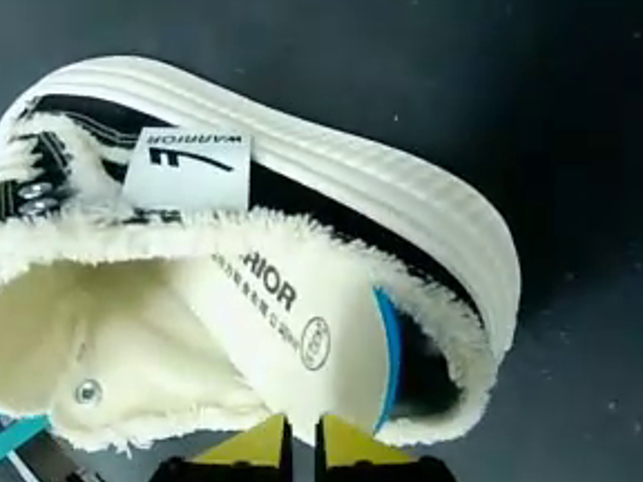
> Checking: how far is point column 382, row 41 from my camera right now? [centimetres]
Point column 382, row 41 sits about 13.0cm away.
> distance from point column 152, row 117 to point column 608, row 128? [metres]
~0.144m
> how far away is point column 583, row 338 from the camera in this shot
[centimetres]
It's about 13.4cm away.
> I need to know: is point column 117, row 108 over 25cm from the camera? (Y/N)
N
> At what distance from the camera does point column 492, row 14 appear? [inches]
The camera is 4.3in from point column 492, row 14.
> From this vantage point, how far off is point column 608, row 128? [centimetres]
About 10.6cm from the camera.
